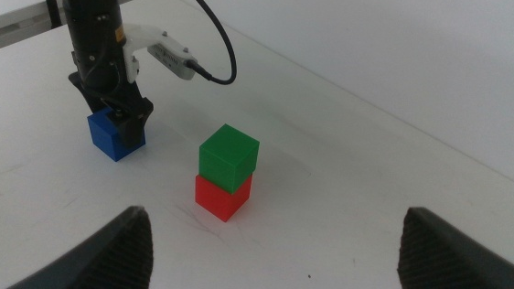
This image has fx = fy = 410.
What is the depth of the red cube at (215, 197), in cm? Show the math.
Real size ~ 6.6 cm
Endpoints: (195, 198), (248, 197)
Size in pixels = sqrt((248 - 195)**2 + (198 - 197)**2) = 53 px
Depth = focal length * real size / size in pixels = 410 * 6.6 / 53 = 51.1 cm
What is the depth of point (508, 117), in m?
0.574
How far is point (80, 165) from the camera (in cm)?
54.4
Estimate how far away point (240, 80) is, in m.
0.719
